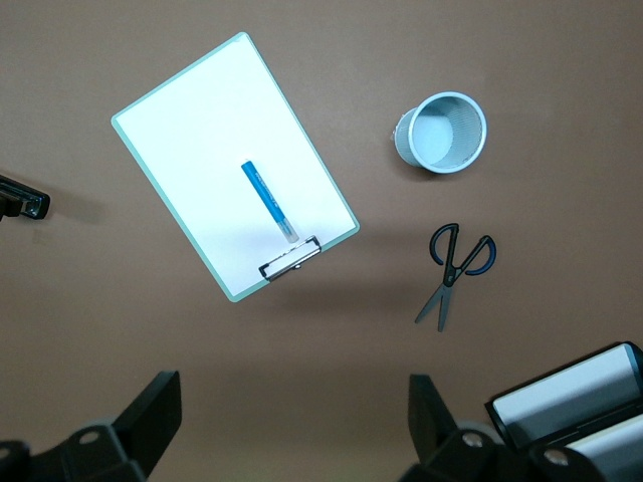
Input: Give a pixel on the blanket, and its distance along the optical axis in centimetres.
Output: Not in the image
Input: Judging by the image, how wide do you think the clipboard at (181, 121) is (centimetres)? Roughly is fine. Just the number.
Output: 22
Input: Locate the cup with one point.
Output: (443, 133)
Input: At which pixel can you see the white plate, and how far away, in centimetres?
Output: White plate not found
Input: Find a shiny metal clip. Give the pixel, then the depth in centimetres.
Output: (289, 262), 56 centimetres
